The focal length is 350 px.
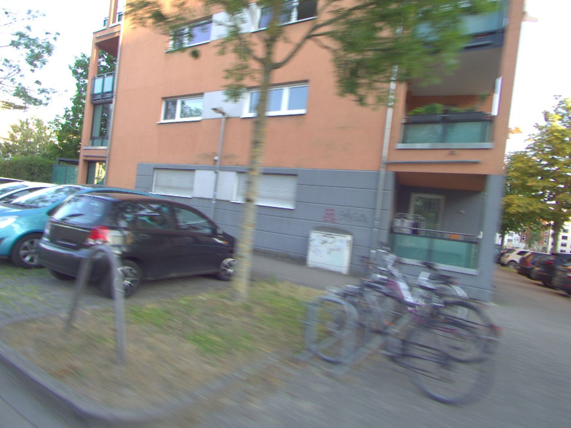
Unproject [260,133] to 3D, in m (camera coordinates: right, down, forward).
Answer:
(-0.34, -1.03, 4.73)

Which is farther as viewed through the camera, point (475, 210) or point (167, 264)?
point (475, 210)

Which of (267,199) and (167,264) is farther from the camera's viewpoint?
(267,199)

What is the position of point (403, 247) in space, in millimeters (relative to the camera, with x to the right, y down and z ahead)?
(3080, 844, 9200)

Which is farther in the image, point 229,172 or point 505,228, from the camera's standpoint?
point 505,228

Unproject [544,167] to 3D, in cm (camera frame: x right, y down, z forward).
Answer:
(1533, -268, 2091)

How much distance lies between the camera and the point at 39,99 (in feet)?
46.7

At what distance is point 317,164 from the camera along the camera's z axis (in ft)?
34.1

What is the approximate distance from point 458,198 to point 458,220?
2.23 ft

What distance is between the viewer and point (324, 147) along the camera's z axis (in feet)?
33.8

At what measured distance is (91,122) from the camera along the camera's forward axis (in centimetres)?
1787

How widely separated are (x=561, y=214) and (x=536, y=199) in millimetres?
1509

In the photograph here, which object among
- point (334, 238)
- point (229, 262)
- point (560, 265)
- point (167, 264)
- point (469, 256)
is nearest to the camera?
point (167, 264)

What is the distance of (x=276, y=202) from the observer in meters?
11.3

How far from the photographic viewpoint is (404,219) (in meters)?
11.6

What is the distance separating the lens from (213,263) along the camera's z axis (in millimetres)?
6774

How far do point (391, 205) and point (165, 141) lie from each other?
9388 mm

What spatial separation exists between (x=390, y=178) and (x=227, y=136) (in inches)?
239

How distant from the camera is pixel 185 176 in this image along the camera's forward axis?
13671 mm

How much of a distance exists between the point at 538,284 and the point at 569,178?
8245mm

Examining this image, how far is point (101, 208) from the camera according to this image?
503 centimetres

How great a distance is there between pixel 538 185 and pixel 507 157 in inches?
546

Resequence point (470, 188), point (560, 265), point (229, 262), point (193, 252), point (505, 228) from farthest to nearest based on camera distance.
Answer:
point (505, 228) → point (560, 265) → point (470, 188) → point (229, 262) → point (193, 252)
